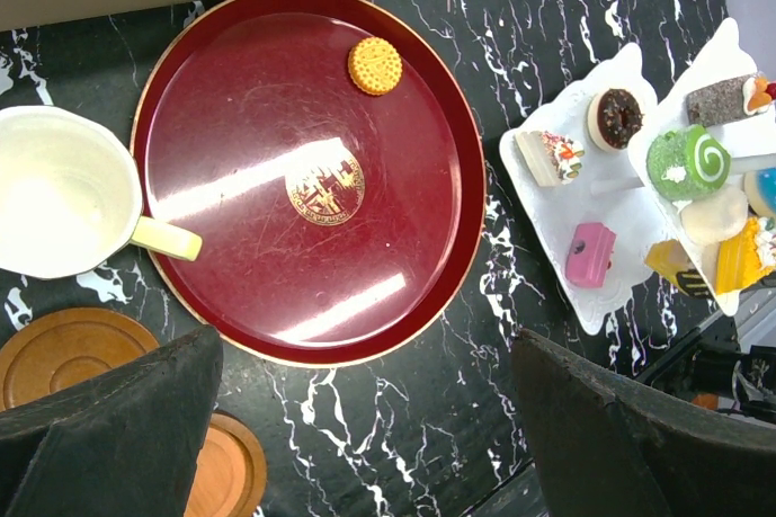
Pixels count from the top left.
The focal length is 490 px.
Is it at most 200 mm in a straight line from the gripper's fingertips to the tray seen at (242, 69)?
No
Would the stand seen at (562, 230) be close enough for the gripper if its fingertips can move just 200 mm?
No
